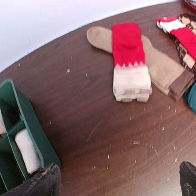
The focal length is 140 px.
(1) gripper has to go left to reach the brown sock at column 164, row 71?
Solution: No
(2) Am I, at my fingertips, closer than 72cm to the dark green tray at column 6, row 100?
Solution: Yes
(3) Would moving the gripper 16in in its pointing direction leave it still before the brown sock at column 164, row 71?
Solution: No
